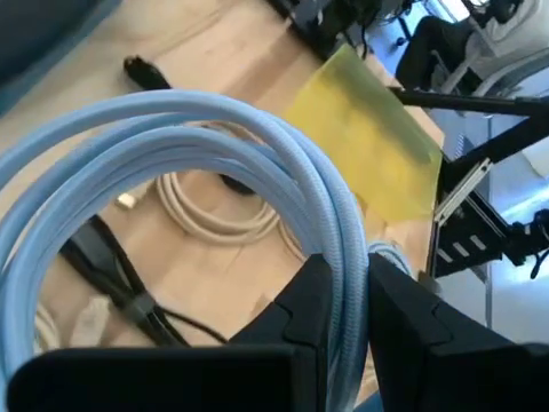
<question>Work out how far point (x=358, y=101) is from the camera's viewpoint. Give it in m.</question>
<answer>About 0.643 m.</answer>
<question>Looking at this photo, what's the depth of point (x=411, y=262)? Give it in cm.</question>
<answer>About 55.5 cm.</answer>
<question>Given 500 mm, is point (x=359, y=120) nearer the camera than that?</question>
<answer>No.</answer>
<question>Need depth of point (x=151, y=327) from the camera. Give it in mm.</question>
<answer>About 303 mm.</answer>
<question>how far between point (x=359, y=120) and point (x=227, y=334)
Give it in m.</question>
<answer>About 0.438 m.</answer>
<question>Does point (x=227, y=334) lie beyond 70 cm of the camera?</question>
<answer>No.</answer>
